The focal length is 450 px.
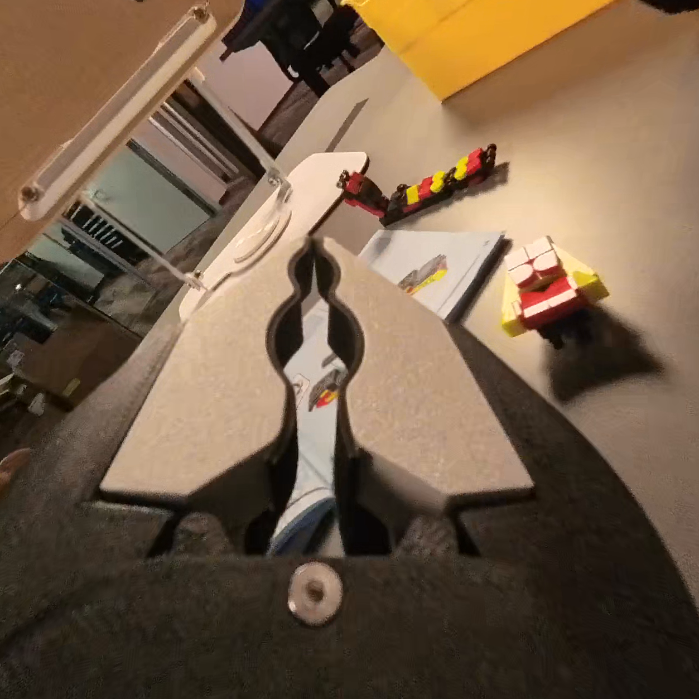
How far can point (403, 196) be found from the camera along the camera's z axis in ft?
0.86

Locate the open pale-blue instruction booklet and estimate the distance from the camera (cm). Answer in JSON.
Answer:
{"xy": [440, 268], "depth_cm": 22.1}

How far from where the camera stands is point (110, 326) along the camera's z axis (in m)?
2.51

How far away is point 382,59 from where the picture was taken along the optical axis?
522 mm

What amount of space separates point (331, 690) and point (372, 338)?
5.8 centimetres

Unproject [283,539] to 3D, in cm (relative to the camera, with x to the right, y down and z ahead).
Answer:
(-2.7, 7.0, 18.4)

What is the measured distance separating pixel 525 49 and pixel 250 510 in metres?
0.34

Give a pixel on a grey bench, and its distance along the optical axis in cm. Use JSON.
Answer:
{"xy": [654, 193], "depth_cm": 16.5}

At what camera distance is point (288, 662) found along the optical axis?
0.163 feet

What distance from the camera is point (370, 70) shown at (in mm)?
533

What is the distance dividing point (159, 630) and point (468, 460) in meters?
0.05

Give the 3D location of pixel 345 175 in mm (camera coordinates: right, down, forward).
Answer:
(-4, -111, 268)

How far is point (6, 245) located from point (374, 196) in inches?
10.46

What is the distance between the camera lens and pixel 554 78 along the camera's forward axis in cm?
24.7

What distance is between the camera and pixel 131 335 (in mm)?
2561

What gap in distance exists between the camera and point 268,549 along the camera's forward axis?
189 millimetres
